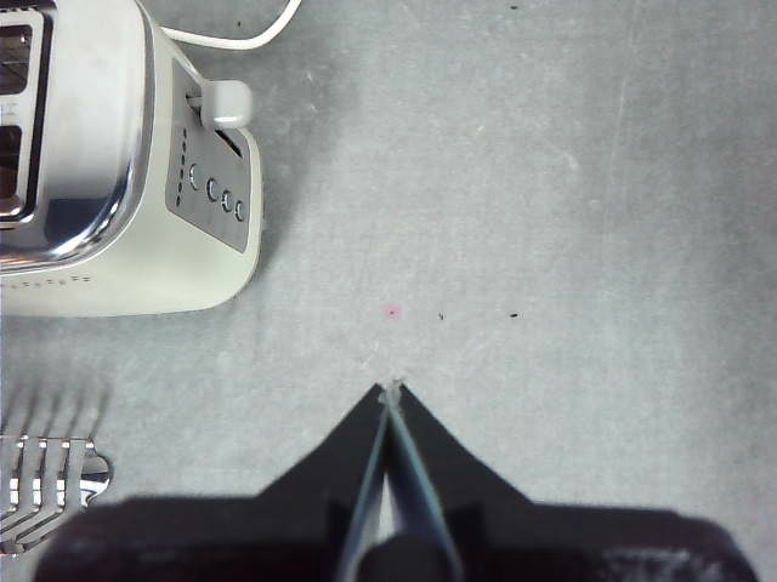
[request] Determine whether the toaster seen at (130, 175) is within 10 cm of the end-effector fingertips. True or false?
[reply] False
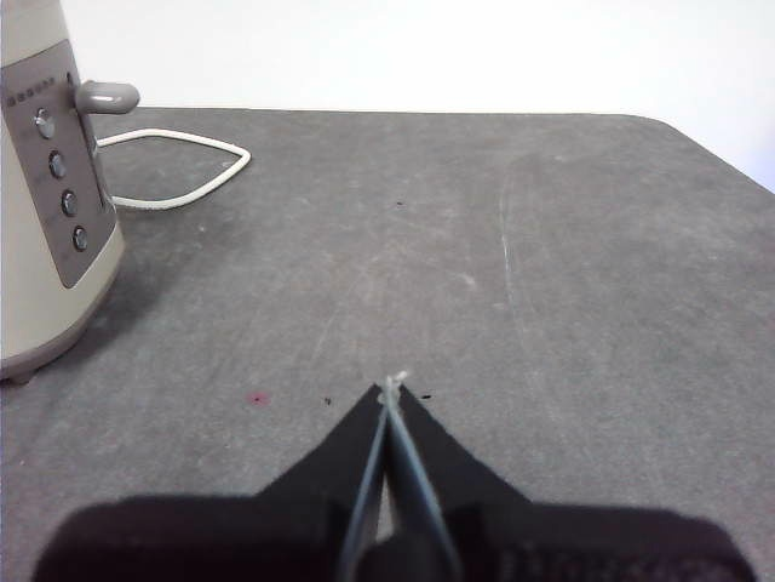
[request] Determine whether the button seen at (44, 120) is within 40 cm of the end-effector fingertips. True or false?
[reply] True
